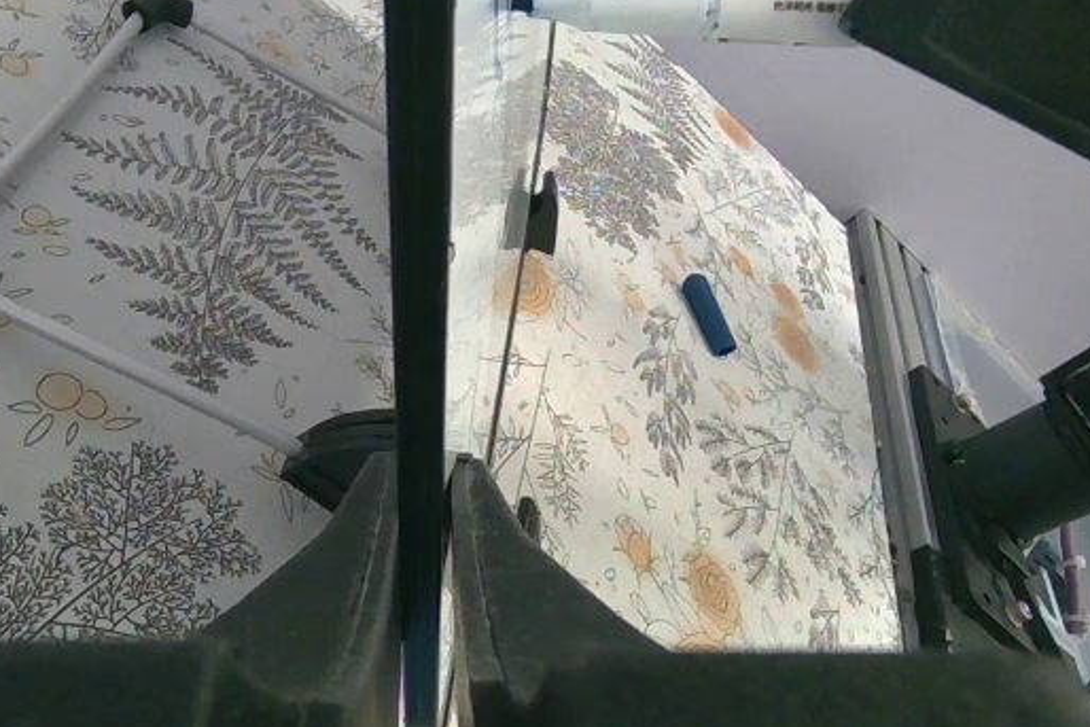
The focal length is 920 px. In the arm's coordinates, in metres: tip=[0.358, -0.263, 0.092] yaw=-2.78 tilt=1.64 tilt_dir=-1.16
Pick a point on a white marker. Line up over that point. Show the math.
White marker: pixel (781, 11)
Where the gripper would land: (210, 673)
Error right in the picture ≈ 0.016 m
Error up in the picture ≈ 0.054 m
Picture right, in the arm's axes = (cos(yaw), sin(yaw)) = (cos(-2.78), sin(-2.78)) = (-0.935, -0.354)
Picture up, in the arm's axes = (-sin(yaw), cos(yaw)) = (0.354, -0.935)
Move = error right × picture right + error up × picture up = 0.016 × (-0.935, -0.354) + 0.054 × (0.354, -0.935) = (0.004, -0.056) m
Goal = tip + move = (0.358, -0.263) + (0.004, -0.056) = (0.362, -0.319) m
Distance to move = √(0.004² + (-0.056)²) = 0.056 m
Already lined up (within 0.02 m)? 0.056 ≥ 0.02, so no
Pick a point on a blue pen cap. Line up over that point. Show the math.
Blue pen cap: pixel (700, 295)
Where the gripper would land: (210, 673)
Error right in the picture ≈ 0.209 m
Error up in the picture ≈ 0.253 m
Picture right, in the arm's axes = (cos(yaw), sin(yaw)) = (cos(-2.78), sin(-2.78)) = (-0.935, -0.354)
Picture up, in the arm's axes = (-sin(yaw), cos(yaw)) = (0.354, -0.935)
Move = error right × picture right + error up × picture up = 0.209 × (-0.935, -0.354) + 0.253 × (0.354, -0.935) = (-0.106, -0.311) m
Goal = tip + move = (0.358, -0.263) + (-0.106, -0.311) = (0.252, -0.574) m
Distance to move = √((-0.106)² + (-0.311)²) = 0.329 m
Already lined up (within 0.02 m)? 0.329 ≥ 0.02, so no
